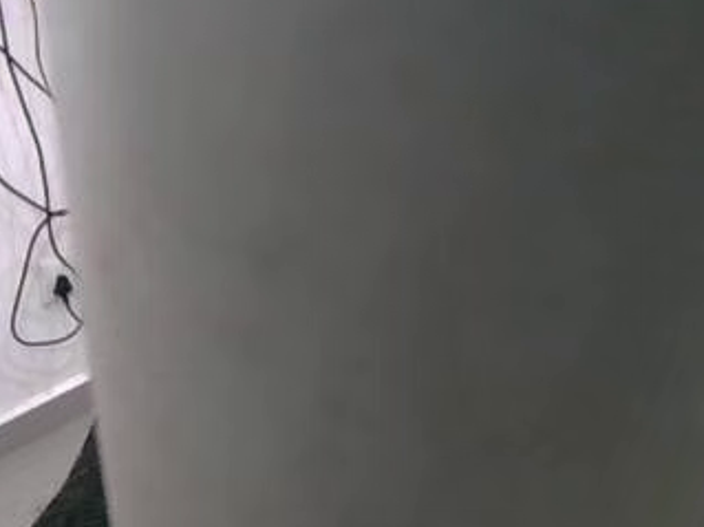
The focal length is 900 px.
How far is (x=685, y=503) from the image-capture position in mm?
50

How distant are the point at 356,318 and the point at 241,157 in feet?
0.035

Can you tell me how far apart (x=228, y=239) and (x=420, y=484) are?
17mm

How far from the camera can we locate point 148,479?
60 mm

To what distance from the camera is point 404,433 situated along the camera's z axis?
49mm

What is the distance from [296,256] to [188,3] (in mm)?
15

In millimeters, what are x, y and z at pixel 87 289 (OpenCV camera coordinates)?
(-18, 2, 61)

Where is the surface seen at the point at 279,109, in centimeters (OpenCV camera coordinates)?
(-0.4, -0.8, 4.7)

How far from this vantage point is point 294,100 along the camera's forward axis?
0.046m

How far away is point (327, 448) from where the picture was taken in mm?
51

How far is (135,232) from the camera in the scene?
5.5 centimetres

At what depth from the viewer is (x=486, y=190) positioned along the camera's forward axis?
0.045 meters

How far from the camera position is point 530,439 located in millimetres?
48

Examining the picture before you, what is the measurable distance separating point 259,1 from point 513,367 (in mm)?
23

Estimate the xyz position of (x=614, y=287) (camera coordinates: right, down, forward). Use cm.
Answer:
(1.3, 0.1, 4.6)

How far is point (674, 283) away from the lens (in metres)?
0.045

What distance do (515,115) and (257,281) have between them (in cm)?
1.7
